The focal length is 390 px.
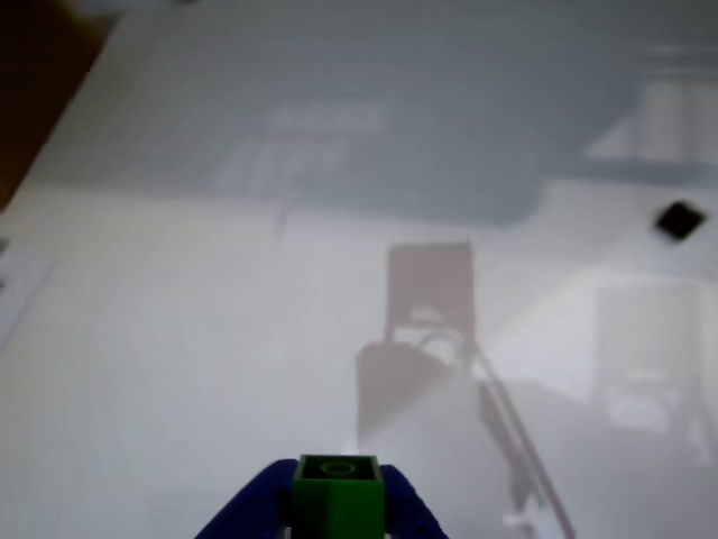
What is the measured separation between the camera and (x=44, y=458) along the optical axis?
0.308 metres

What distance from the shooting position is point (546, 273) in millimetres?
231

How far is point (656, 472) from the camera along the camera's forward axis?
18.8 cm

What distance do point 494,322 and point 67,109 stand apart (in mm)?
515

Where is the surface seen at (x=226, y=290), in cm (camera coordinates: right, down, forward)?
(-10.1, 1.2, 30.0)

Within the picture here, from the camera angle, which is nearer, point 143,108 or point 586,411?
point 586,411

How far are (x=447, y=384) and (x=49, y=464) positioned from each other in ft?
1.040

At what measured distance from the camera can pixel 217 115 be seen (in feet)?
1.187

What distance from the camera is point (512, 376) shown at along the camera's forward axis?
22.1 cm

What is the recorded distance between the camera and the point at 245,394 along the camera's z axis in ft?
0.884

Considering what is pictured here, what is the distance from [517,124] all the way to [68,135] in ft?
1.509

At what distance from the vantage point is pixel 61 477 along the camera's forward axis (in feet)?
0.976

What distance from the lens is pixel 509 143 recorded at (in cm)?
26.3

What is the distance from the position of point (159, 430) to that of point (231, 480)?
0.228ft

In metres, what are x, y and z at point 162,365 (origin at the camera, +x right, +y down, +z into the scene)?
(-0.148, 0.069, 0.298)

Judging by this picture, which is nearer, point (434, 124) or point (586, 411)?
point (586, 411)

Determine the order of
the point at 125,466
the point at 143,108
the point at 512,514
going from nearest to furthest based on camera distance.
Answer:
the point at 512,514
the point at 125,466
the point at 143,108

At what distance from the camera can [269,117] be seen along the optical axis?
0.340 meters

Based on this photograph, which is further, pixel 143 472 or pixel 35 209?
pixel 35 209

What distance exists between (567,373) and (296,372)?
163 millimetres

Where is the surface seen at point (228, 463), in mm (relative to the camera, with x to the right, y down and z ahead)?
(-86, 126, 262)

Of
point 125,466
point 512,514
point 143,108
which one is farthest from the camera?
point 143,108

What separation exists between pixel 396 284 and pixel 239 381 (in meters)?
0.129
